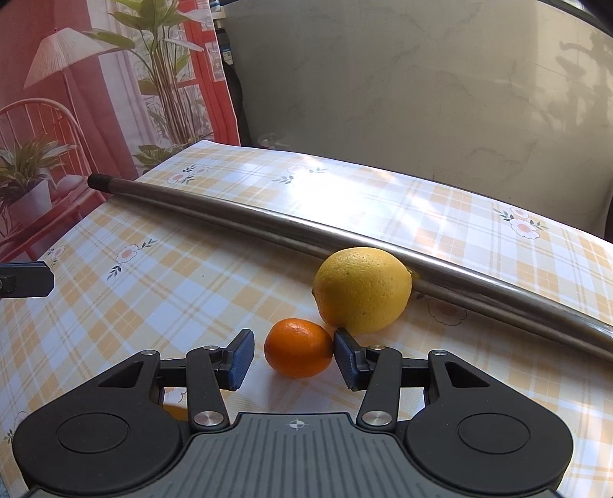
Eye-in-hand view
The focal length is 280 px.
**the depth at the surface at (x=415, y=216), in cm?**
approximately 27.2 cm

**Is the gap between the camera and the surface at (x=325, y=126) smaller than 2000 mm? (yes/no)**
yes

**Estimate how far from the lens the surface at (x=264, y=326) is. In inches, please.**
approximately 8.0 in

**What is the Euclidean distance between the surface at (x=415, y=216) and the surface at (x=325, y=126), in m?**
approximately 1.271 m

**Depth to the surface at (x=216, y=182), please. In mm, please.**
approximately 380 mm

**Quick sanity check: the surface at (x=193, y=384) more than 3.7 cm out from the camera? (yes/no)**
yes

